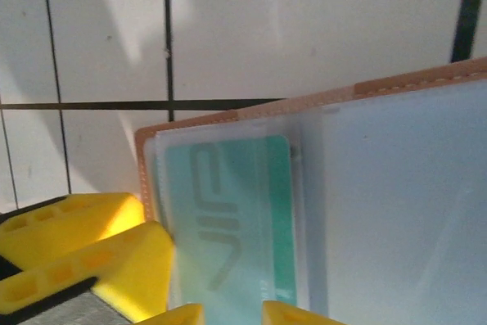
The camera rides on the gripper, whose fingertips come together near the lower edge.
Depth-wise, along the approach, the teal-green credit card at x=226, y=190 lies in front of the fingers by 3.7cm.
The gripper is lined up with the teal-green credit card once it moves 0.2cm to the left and 2.4cm up.
